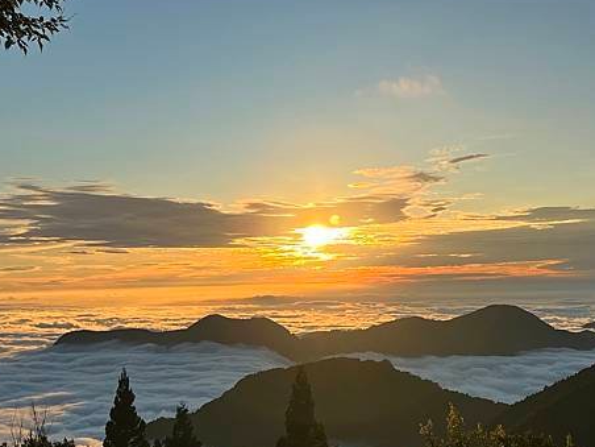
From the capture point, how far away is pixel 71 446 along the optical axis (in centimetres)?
2436

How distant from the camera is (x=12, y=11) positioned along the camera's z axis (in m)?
18.1

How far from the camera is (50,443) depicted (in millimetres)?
24141

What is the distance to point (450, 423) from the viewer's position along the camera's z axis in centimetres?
2917

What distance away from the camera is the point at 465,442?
2946 cm

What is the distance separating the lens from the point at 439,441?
30.3 m

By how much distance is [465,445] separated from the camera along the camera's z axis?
96.2 feet
